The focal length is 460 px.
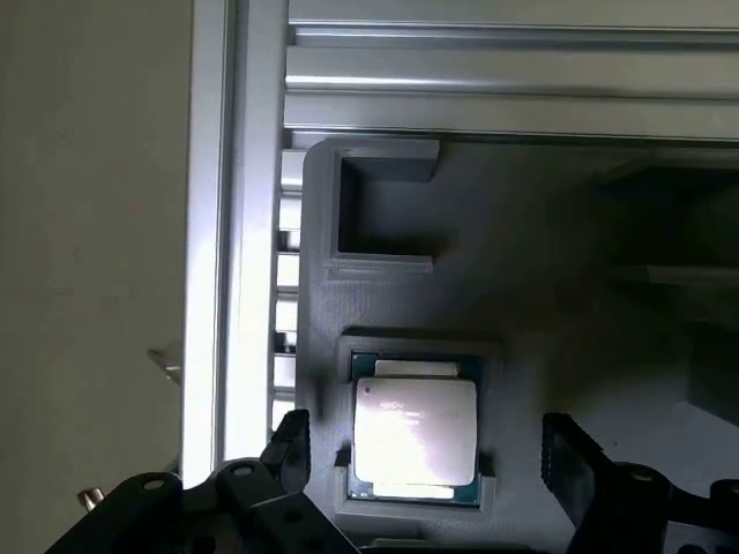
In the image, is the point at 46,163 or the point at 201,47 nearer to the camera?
the point at 201,47

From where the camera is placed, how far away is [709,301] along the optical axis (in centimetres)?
16.1

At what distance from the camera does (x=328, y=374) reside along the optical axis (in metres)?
0.17

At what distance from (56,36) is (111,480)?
1.00 m

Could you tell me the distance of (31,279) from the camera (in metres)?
1.01

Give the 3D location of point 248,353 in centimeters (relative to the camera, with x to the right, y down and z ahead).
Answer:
(-4.7, 2.8, 17.9)

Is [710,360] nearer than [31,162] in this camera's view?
Yes

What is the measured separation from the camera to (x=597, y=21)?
0.17m

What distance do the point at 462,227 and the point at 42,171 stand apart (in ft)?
3.80

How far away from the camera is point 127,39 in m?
0.98

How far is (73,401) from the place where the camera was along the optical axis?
1.02 metres

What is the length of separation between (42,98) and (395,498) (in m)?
1.22

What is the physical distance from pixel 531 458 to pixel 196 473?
5.16 inches

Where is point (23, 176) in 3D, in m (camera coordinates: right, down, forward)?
(-0.774, -0.238, 1.008)

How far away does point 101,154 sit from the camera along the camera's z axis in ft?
3.26

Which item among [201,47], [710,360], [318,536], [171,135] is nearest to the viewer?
[318,536]

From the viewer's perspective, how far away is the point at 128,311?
99.9cm

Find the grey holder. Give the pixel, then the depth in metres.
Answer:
(554, 289), 0.163 metres
